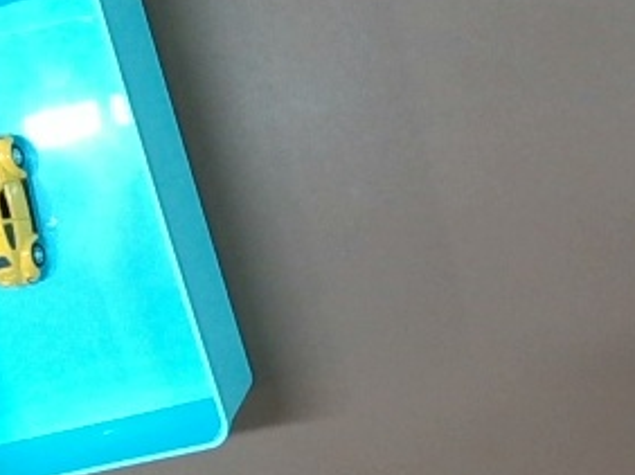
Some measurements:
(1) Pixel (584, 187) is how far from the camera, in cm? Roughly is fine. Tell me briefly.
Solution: Approximately 59 centimetres.
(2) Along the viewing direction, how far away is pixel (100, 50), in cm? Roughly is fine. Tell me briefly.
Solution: About 65 centimetres from the camera.
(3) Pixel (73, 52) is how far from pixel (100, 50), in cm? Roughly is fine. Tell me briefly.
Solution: Approximately 2 centimetres.
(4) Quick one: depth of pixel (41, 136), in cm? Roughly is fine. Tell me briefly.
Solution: The depth is 66 centimetres.
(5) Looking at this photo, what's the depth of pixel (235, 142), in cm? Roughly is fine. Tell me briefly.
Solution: Looks like 64 centimetres.
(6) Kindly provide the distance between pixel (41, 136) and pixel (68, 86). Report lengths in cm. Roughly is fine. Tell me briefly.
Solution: Somewhere around 4 centimetres.
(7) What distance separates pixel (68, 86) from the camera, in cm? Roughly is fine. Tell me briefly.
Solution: Roughly 66 centimetres from the viewpoint.
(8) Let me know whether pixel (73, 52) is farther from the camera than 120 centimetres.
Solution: nope
